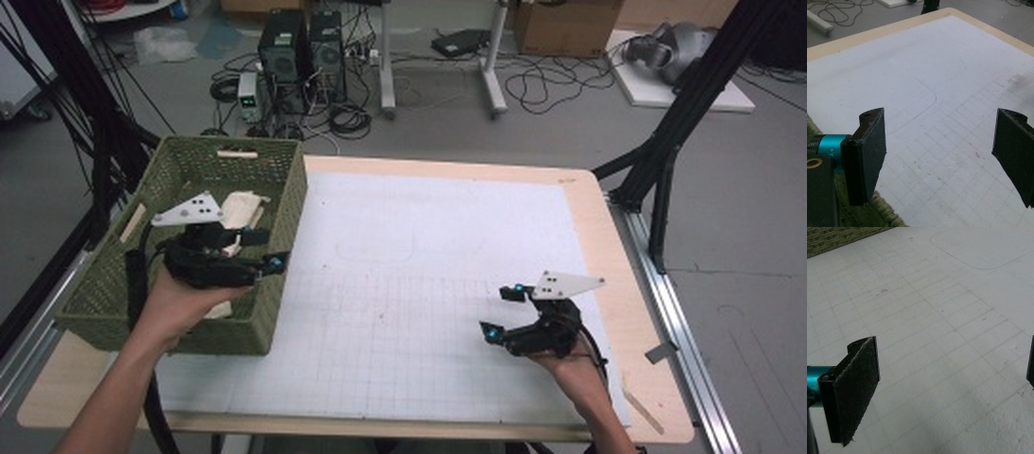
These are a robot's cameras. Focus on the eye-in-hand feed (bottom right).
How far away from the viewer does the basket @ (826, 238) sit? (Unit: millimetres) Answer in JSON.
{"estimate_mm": 342}
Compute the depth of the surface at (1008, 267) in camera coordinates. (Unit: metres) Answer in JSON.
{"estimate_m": 0.250}
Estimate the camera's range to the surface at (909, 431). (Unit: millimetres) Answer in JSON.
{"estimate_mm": 140}
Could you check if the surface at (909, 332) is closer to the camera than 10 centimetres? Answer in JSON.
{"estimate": false}
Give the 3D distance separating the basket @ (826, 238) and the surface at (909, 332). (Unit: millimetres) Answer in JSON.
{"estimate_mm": 255}
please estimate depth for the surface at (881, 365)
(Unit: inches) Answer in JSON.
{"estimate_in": 7.1}
